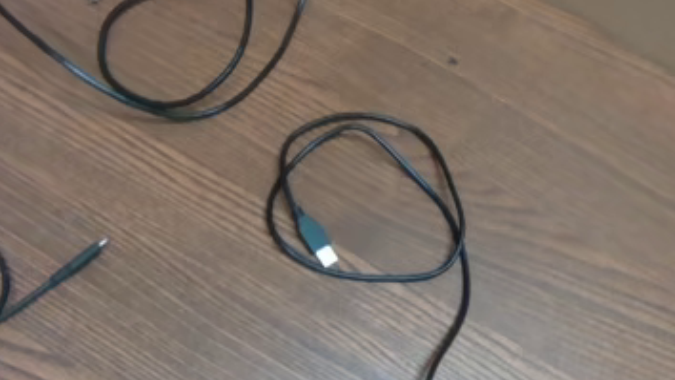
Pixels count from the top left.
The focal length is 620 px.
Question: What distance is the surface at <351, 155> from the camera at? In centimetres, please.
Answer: ~51.0 cm

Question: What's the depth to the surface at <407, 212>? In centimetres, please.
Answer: ~49.1 cm

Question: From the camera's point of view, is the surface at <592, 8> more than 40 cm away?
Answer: Yes

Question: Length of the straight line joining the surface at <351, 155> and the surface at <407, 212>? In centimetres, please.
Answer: ~6.5 cm

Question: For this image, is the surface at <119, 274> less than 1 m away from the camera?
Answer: Yes

